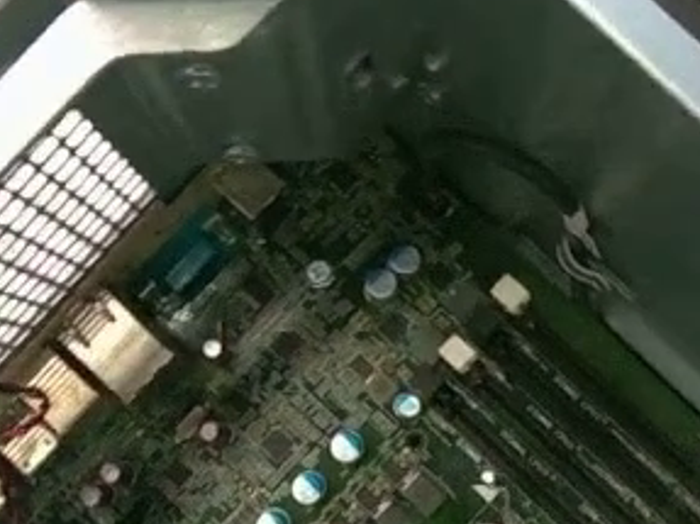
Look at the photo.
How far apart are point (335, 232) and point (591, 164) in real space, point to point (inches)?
Roughly 3.6 in
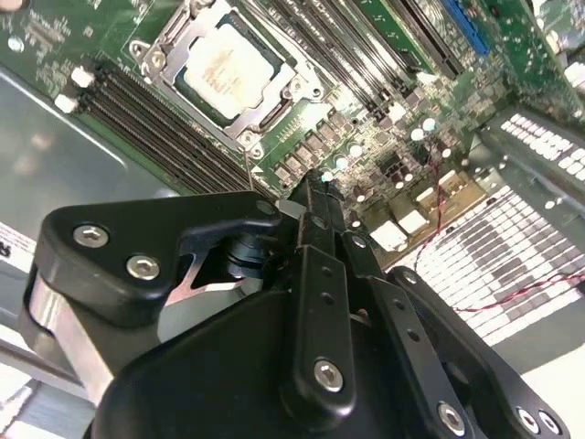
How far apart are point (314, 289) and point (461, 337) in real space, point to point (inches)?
Roughly 1.8 in
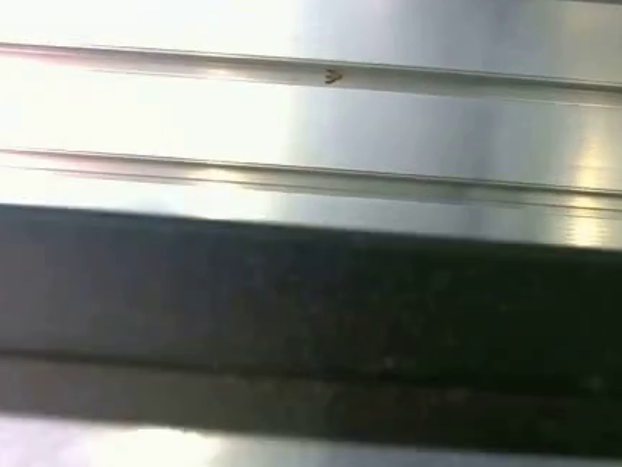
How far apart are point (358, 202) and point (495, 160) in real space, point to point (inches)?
Roughly 2.0 in
